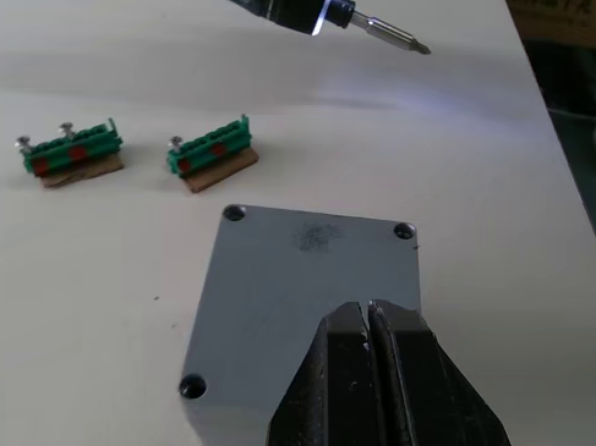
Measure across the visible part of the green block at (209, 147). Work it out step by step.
Real span ≈ 4.7 cm
Opposite edges: (170, 166), (249, 129)
Span in the image = sqrt((249 - 170)^2 + (166 - 129)^2) = 87 px
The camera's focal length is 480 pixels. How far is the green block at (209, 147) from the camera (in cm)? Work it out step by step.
Depth = focal length * real span / span in the image = 480 * 4.7 / 87 = 25.9 cm
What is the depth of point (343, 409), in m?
0.063
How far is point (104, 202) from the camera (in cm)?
24.7
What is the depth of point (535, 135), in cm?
30.5
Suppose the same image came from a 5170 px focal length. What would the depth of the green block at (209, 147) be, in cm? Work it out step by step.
Depth = focal length * real span / span in the image = 5170 * 4.7 / 87 = 279.3 cm
